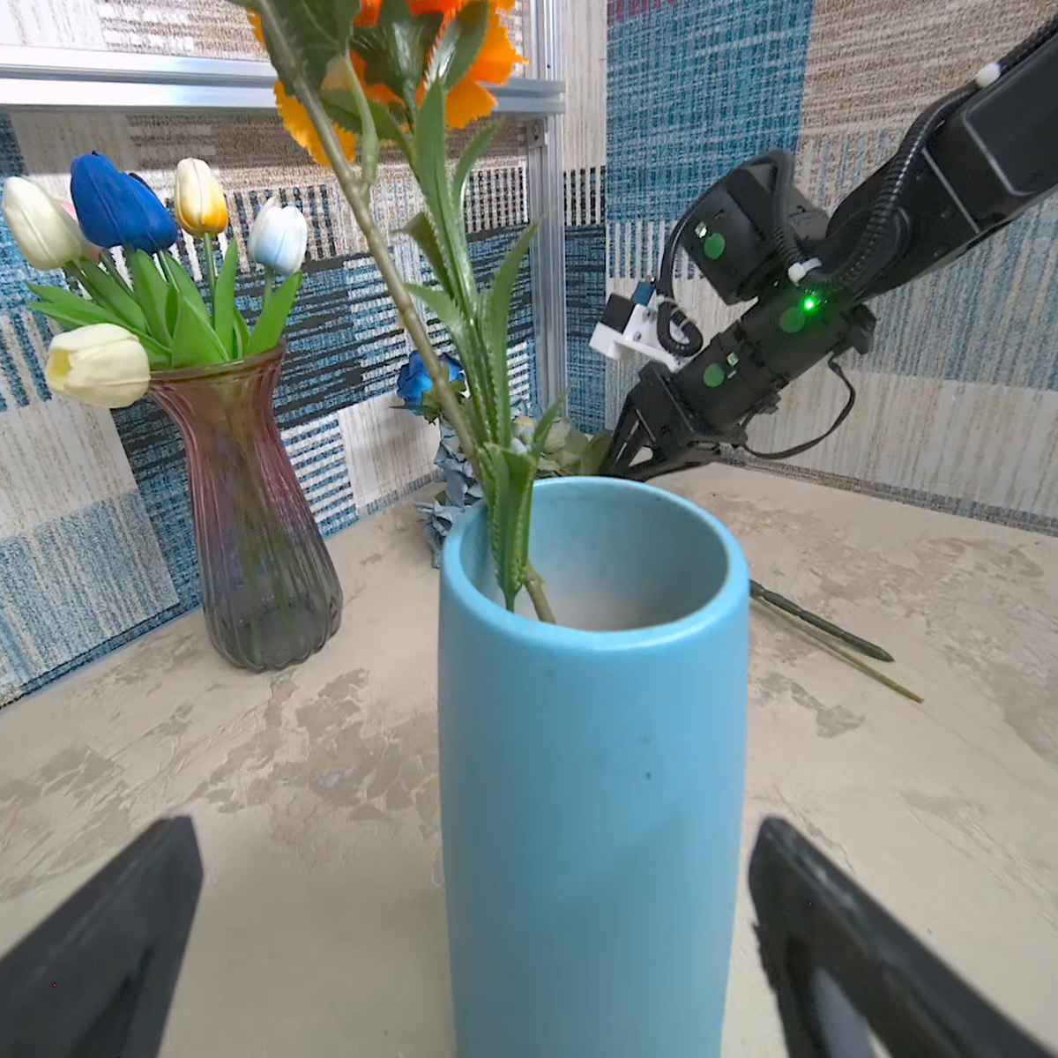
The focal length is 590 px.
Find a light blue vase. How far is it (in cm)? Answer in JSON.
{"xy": [592, 725], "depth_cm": 11.5}
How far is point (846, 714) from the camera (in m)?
0.36
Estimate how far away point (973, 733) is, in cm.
34.4
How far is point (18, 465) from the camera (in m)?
0.45
